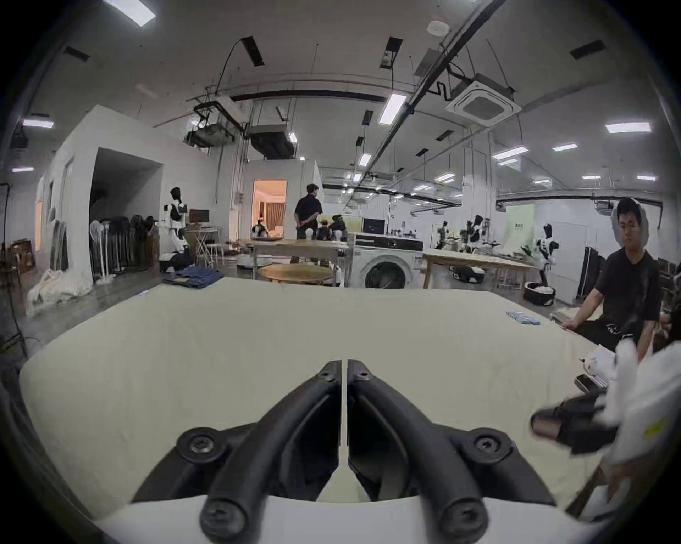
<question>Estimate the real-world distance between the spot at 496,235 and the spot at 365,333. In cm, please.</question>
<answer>About 717.7 centimetres.</answer>
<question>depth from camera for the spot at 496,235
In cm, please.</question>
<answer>About 540.1 centimetres.</answer>
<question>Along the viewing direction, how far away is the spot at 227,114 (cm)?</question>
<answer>About 322.3 centimetres.</answer>
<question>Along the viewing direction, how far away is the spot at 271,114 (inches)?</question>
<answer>About 220.3 inches.</answer>
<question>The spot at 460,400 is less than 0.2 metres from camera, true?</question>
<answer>No.</answer>
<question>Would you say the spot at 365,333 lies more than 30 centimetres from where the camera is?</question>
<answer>Yes.</answer>
